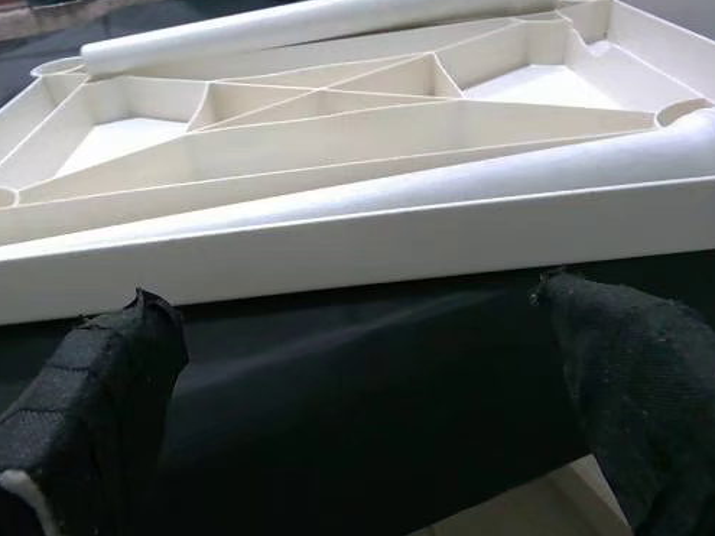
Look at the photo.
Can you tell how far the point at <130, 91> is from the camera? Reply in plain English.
Looking through the camera, the point at <130, 91> is about 480mm away.
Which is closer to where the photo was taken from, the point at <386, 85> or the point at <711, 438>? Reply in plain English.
Comparing the point at <386, 85> and the point at <711, 438>, the smaller distance from the camera belongs to the point at <711, 438>.
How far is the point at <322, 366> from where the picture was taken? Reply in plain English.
The distance between the lens and the point at <322, 366> is 235mm.
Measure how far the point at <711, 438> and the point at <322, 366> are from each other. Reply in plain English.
From the point at <711, 438> to the point at <322, 366> it is 180mm.
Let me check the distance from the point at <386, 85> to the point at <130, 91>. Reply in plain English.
The 3D distance between the point at <386, 85> and the point at <130, 91> comes to 225mm.
